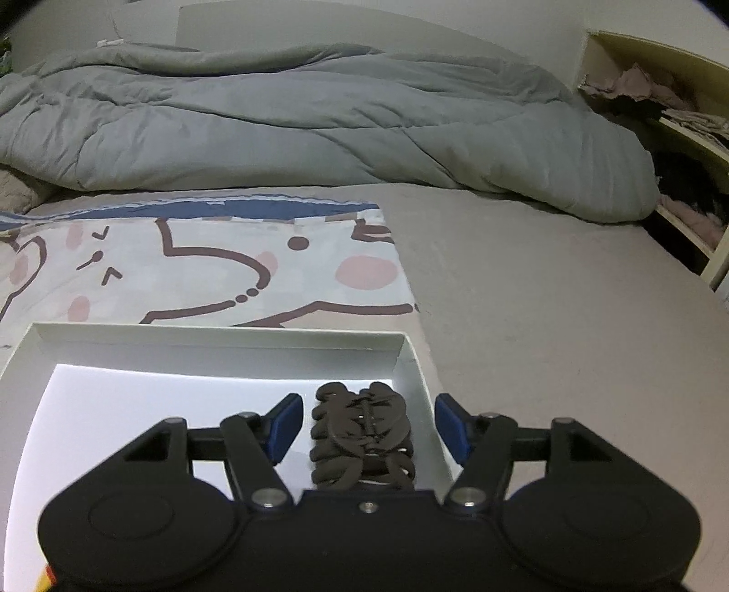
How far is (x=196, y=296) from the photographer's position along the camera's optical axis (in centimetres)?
29.9

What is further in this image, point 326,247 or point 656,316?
point 656,316

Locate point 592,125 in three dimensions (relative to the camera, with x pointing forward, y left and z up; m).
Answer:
(0.672, -0.602, 0.525)

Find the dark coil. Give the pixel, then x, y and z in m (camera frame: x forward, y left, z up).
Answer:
(361,439), at (0.174, 0.005, -0.066)

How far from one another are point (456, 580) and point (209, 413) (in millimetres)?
219

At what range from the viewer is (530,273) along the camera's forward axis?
1.465 feet

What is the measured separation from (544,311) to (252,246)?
0.357 m

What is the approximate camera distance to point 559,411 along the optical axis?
0.276m

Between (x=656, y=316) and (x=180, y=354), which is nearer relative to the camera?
(x=180, y=354)

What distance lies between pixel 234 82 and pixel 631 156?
972mm

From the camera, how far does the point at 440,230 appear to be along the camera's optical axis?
48.7cm

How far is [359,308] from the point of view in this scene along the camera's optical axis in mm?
314

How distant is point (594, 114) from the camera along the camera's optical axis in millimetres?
724

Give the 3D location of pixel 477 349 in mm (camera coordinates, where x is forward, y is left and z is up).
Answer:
(322, -104, -32)

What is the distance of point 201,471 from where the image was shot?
165 millimetres

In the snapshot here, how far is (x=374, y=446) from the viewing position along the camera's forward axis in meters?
0.170

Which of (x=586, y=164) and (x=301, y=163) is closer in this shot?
(x=301, y=163)

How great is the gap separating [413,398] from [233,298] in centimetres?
19.8
